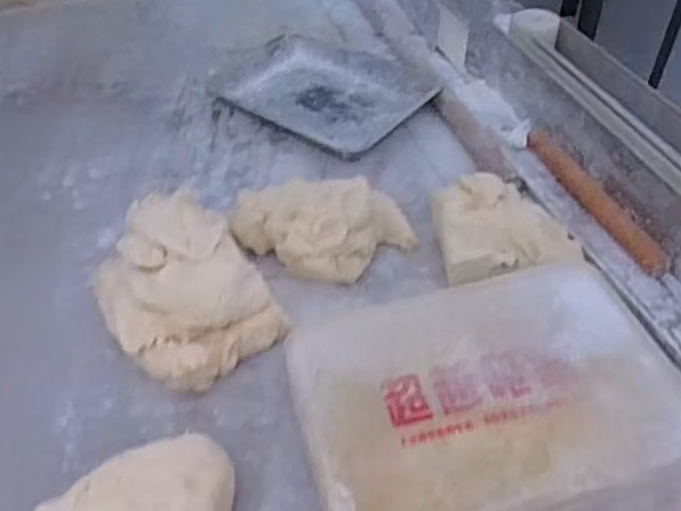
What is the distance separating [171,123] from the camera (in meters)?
1.084

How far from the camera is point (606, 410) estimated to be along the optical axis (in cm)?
55.3

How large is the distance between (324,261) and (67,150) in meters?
0.539

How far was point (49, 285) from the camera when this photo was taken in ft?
2.718

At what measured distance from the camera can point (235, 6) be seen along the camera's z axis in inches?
54.24

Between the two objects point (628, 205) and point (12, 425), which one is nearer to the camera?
point (12, 425)

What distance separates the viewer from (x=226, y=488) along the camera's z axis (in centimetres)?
58.0

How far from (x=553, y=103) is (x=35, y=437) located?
0.824 metres

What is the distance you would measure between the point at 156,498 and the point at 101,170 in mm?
619

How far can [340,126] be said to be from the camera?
1.049 metres

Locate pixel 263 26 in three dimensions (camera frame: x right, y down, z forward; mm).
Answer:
(-160, -478, 1317)

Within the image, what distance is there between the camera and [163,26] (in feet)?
4.388

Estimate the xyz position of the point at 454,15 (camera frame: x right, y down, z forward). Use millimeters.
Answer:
(221, -467, 1226)

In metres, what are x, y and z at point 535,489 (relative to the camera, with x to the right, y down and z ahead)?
(0.158, 0.190, 0.511)

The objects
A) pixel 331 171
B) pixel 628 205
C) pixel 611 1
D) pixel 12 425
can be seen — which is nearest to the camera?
pixel 12 425

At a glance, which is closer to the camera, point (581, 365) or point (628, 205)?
point (581, 365)

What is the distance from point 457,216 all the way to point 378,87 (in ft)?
1.386

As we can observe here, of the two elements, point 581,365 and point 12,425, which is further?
point 12,425

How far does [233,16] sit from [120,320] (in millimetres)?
872

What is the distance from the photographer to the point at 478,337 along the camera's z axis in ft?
2.033

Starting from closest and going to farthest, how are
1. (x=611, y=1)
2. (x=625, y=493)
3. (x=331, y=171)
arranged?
(x=625, y=493), (x=331, y=171), (x=611, y=1)

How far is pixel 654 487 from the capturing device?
1.737 feet

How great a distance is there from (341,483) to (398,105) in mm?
707
